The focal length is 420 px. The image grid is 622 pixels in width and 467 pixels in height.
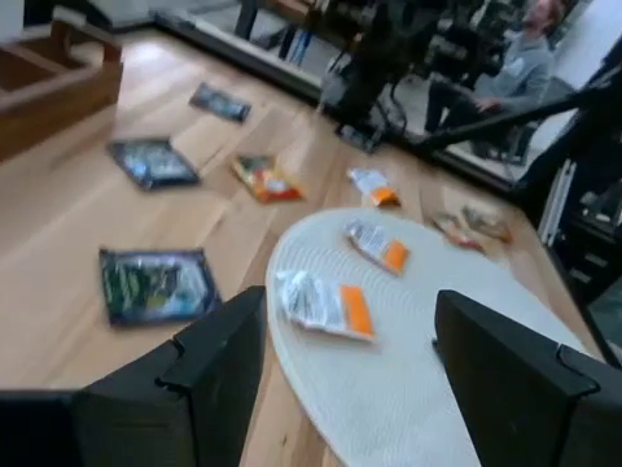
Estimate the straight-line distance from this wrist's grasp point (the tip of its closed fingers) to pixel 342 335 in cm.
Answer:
22.4

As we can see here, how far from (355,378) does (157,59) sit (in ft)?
1.77

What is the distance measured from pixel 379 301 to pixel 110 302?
0.718 ft

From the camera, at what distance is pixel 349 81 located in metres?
0.70

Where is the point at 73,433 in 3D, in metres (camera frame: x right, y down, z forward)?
(-0.019, 0.016, 0.034)

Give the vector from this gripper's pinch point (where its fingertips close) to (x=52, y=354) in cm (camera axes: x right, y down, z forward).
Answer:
(-15.4, 4.6, 12.1)

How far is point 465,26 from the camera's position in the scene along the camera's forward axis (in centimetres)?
51.0

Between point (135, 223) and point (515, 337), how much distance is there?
31.4 centimetres

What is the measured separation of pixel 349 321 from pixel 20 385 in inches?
8.43

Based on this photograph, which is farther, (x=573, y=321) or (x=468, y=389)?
(x=573, y=321)

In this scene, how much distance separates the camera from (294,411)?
0.26 metres

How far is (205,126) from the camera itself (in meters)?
0.51

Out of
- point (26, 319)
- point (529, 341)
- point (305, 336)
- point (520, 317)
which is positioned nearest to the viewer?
point (529, 341)

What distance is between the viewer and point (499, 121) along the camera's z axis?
26.83 inches

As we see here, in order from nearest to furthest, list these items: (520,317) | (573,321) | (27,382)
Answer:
(27,382) < (520,317) < (573,321)

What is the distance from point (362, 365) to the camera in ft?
1.01

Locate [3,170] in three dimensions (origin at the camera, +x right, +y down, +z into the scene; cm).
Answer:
(-23.3, -4.8, 32.2)

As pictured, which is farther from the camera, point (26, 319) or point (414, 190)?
point (414, 190)

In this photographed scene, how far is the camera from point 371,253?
42.8 centimetres

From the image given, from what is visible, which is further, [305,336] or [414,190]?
[414,190]

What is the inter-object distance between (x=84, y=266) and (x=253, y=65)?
0.54 m

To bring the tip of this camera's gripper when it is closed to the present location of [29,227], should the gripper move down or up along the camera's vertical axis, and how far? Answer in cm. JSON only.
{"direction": "up", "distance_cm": 2.4}

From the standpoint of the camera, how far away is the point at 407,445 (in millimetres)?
269

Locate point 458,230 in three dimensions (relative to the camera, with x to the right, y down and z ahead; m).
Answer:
(0.200, -0.004, 0.564)

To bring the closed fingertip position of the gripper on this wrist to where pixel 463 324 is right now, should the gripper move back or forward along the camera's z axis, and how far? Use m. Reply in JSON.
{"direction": "back", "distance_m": 0.021}

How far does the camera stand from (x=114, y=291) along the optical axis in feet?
0.90

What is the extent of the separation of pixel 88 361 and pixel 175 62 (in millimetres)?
520
